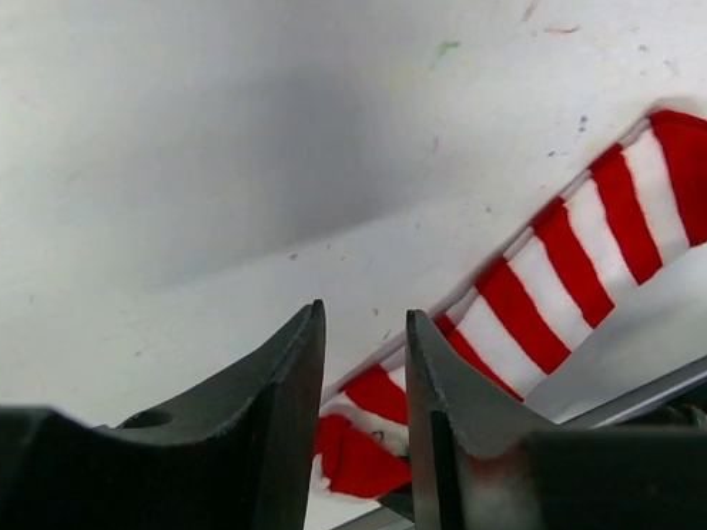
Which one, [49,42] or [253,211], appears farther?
[253,211]

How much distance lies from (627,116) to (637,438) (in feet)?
0.670

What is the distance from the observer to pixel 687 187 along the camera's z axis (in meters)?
0.228

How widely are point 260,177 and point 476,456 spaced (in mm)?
131

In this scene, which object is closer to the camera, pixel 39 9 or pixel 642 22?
pixel 39 9

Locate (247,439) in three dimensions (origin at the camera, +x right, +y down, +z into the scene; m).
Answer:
(-0.013, 0.022, 0.071)

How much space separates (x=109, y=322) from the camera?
0.166 m

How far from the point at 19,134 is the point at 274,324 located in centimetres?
9.3

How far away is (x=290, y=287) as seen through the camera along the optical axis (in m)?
0.186

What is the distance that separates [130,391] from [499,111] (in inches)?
5.91

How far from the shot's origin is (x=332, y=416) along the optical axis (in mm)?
221

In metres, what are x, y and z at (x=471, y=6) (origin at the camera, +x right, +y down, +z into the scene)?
(0.034, -0.075, 0.158)

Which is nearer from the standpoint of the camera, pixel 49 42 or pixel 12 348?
pixel 49 42

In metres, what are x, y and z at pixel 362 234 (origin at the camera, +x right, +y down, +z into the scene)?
(0.003, -0.010, 0.186)

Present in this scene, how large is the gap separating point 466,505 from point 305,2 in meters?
0.127

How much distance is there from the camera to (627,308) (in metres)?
0.275

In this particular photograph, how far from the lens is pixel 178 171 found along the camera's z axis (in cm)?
15.1

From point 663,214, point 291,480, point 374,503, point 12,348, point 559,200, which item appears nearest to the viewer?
point 291,480

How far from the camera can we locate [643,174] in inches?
8.69

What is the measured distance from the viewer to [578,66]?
18.4 centimetres

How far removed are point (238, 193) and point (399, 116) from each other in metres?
0.053

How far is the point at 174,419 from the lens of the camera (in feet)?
0.245

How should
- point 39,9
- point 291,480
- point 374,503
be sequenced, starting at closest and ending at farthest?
point 291,480 → point 39,9 → point 374,503
